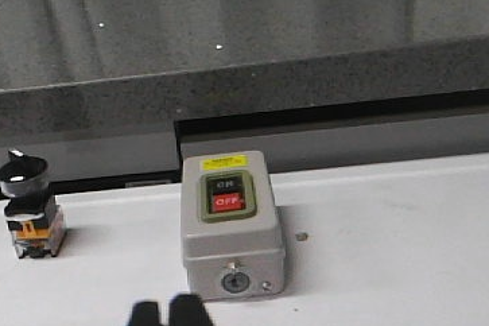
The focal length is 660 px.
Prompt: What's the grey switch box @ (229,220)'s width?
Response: About 5.5 cm

